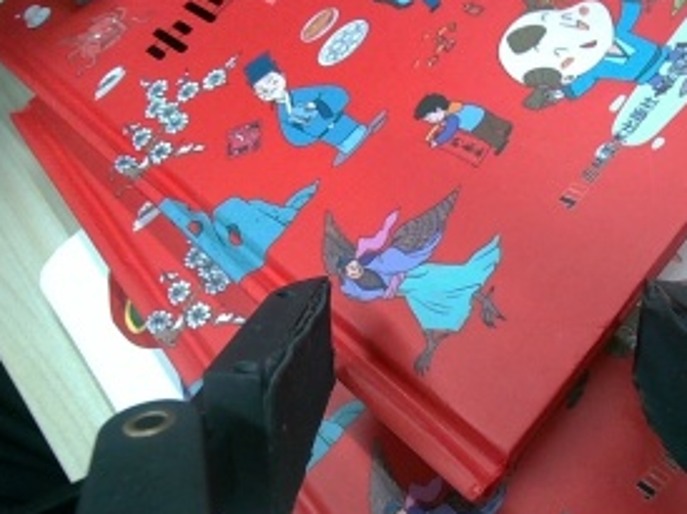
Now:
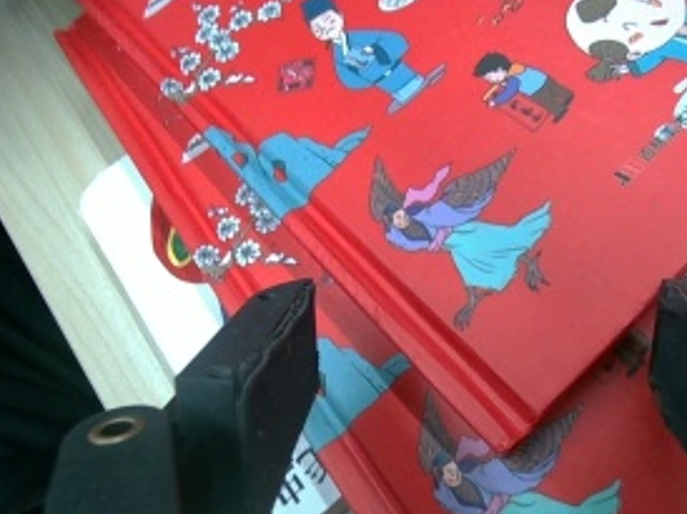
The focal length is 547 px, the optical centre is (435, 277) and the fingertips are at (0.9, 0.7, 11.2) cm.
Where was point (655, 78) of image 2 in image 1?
[590, 100]
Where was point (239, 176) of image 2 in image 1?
[194, 244]
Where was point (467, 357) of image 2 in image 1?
[430, 402]
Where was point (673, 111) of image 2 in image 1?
[611, 130]
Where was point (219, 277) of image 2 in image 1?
[171, 341]
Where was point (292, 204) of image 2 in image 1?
[248, 267]
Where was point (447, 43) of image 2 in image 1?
[386, 90]
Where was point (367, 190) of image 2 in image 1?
[319, 244]
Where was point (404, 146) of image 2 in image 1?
[353, 196]
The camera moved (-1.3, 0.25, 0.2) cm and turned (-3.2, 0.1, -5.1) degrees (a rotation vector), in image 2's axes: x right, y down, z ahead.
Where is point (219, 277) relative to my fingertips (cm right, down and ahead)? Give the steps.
In image 1: (171, 341)
Lens distortion: small
Corrected for the turn = (171, 341) rotated by (3.2, -0.1, 5.1) degrees = (168, 287)
Parallax in x = 168 - 219 = -51 px
Pixels from centre = 168 - 435 = -267 px
Depth = (focal length * move right - pixels from centre * move ahead) / parallax = (547 * (-1.3) - (-267) * 0.2) / (-51) = (-711.1 - (-53.4)) / (-51) = -657.7 / (-51) = 12.9 cm
Right of the camera = (x - centre x) * depth / focal length = (219 - 435) * 12.9 / 547 = -5.1 cm
Down from the camera = (y - centre y) * depth / focal length = (277 - 277) * 12.9 / 547 = 0.0 cm
From the fingertips = (right, down, depth) - fingertips = (-5.1, 0.0, 12.9) - (0.9, 0.7, 11.2) = (-6.0, -0.7, 1.7) cm
Between the fingers? no
